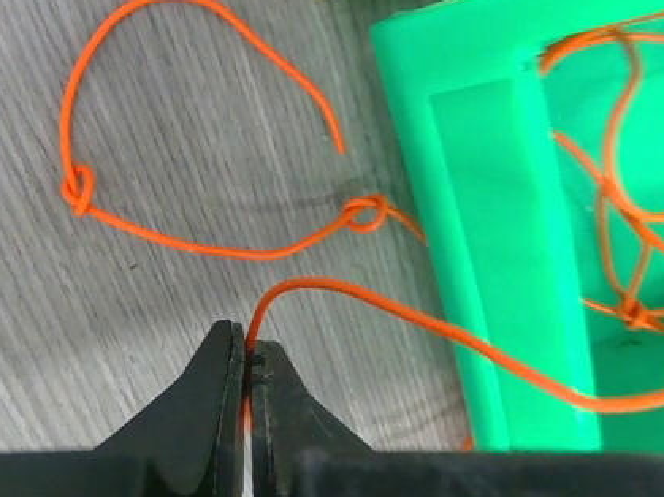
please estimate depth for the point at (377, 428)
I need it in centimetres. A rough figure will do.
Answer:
Approx. 19 centimetres
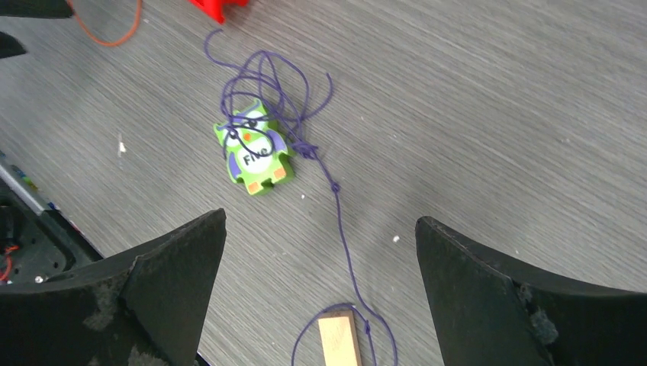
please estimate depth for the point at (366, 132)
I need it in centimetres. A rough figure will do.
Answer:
Approx. 26 centimetres
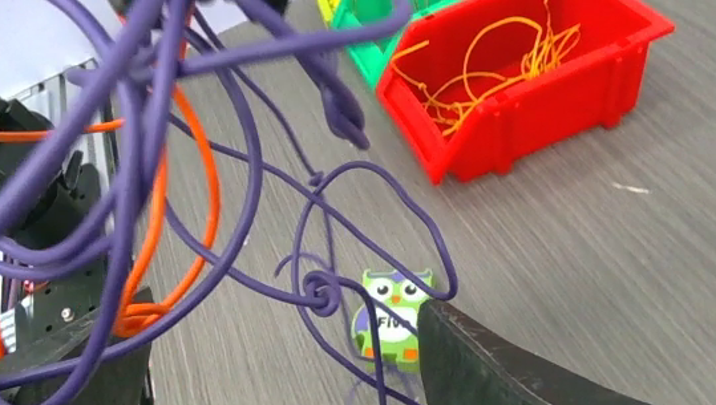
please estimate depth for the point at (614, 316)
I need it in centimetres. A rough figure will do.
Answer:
Approx. 37 centimetres
